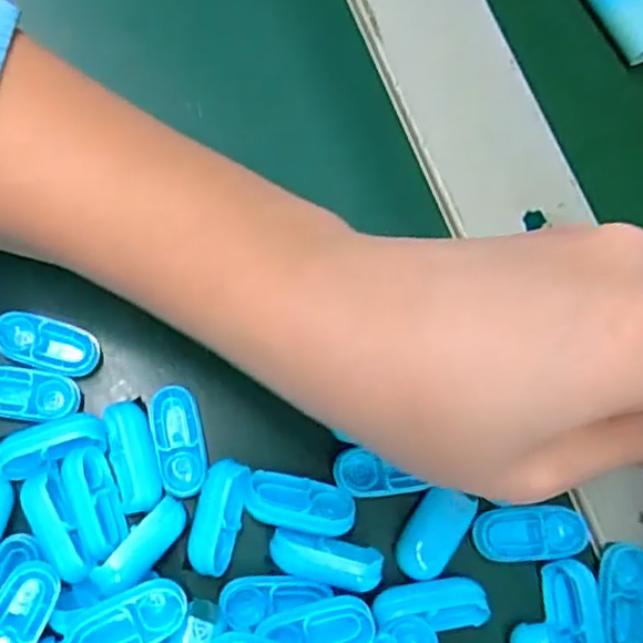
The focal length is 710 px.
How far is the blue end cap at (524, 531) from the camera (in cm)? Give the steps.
Edge pixels: (472, 540), (589, 530)
True span ≈ 3.6 cm
Span in the image = √((589 - 472)² + (540 - 530)²) = 117 px
Distance = focal length · true span / span in the image = 710 · 3.6 / 117 = 21.8 cm
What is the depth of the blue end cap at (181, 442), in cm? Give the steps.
Edge pixels: (168, 386), (190, 499)
True span ≈ 3.6 cm
Span in the image = √((190 - 168)² + (499 - 386)²) = 115 px
Distance = focal length · true span / span in the image = 710 · 3.6 / 115 = 22.2 cm
